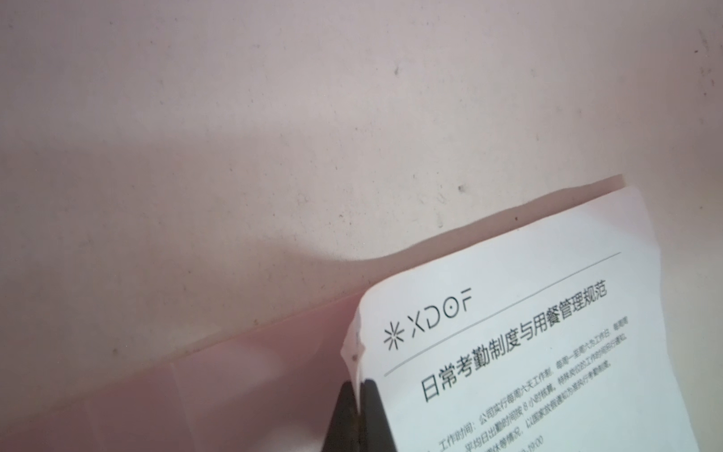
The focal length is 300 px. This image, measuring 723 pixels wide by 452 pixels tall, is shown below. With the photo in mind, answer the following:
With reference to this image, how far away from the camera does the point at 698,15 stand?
23.2 centimetres

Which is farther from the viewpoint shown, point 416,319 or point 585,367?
point 585,367

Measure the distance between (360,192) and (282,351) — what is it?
2.40 inches

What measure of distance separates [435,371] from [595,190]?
13.2cm

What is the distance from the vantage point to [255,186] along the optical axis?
103 millimetres

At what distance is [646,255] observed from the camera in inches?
7.22

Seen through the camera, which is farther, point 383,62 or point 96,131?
point 383,62

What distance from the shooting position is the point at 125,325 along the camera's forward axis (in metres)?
0.087

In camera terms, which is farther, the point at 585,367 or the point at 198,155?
the point at 585,367

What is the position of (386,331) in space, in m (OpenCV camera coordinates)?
(0.010, 0.039, 0.117)

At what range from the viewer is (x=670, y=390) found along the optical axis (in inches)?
7.17

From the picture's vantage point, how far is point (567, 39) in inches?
6.76

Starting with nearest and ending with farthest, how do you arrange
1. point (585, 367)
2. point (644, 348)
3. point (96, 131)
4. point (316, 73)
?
point (96, 131)
point (316, 73)
point (585, 367)
point (644, 348)

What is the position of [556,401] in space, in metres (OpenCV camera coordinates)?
(0.094, 0.079, 0.146)

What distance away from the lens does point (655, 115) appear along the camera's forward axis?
0.199 m

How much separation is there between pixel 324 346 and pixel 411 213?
59 millimetres

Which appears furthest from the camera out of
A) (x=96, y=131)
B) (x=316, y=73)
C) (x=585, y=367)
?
(x=585, y=367)

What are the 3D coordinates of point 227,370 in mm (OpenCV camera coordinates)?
(-44, 44, 96)

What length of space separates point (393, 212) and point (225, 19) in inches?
3.47

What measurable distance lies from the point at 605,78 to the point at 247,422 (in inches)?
9.65

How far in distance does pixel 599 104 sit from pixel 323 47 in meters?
0.163

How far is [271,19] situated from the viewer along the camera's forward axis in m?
0.110

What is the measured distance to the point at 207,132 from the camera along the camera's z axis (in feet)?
0.324
